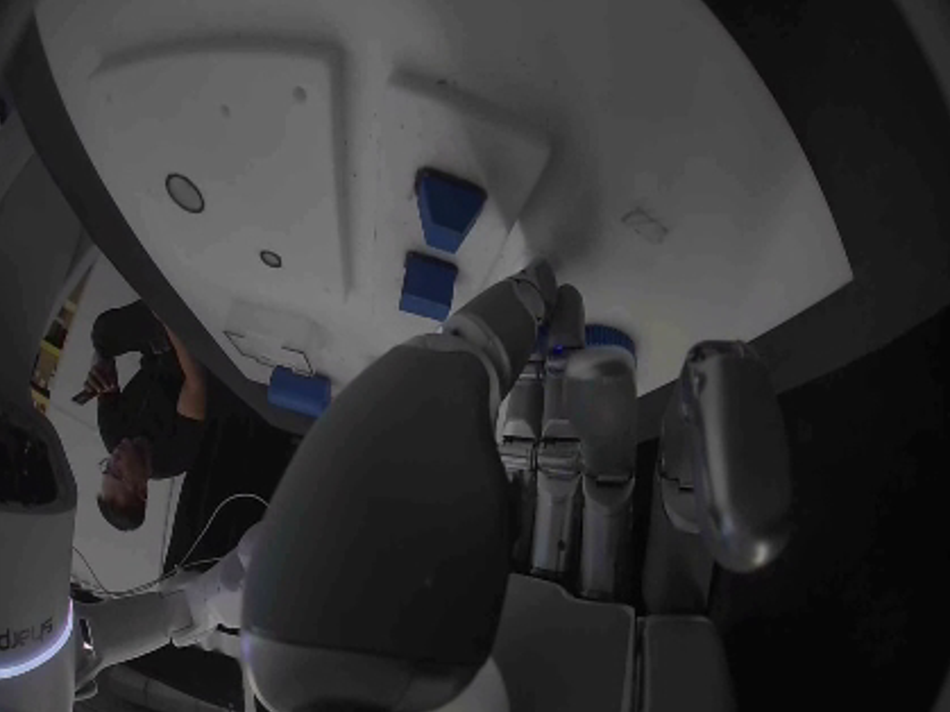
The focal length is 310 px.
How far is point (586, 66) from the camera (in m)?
0.064
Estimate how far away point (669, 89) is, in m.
0.061
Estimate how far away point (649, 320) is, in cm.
15.2
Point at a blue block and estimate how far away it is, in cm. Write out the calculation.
Pixel: (450, 207)
Edge pixels: (428, 243), (455, 178)
Size in the image = sqrt((455 - 428)^2 + (243 - 178)^2) = 70 px
True size: about 2.1 cm
Distance from the camera = focal length * true size / size in the image = 310 * 2.1 / 70 = 9.3 cm
